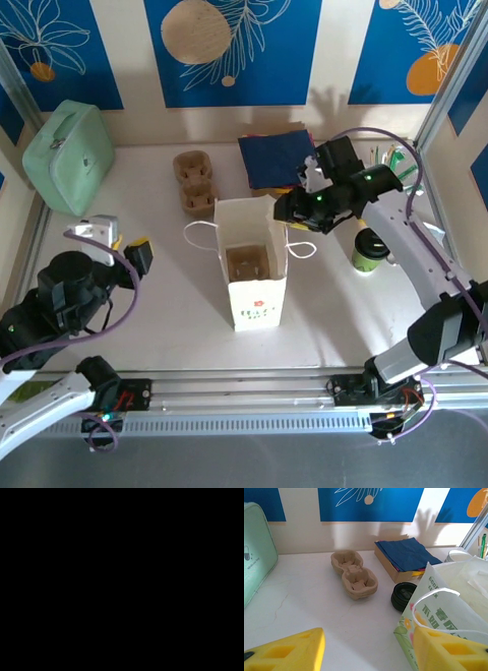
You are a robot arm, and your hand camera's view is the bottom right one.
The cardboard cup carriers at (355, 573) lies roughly 0.412 meters from the fingertips.
